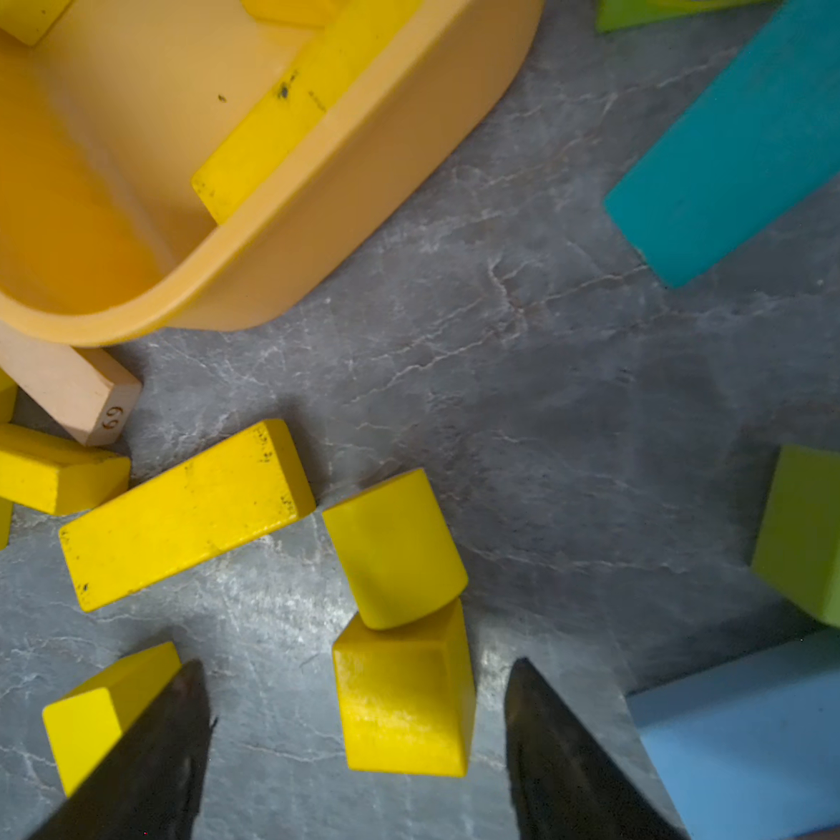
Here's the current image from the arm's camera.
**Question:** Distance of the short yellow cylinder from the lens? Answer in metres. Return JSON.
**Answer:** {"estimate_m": 0.118}

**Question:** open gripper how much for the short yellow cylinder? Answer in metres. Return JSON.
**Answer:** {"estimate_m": 0.028}

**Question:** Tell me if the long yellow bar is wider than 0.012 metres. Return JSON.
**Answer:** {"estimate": true}

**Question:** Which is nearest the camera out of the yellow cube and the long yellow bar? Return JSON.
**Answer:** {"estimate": "yellow cube"}

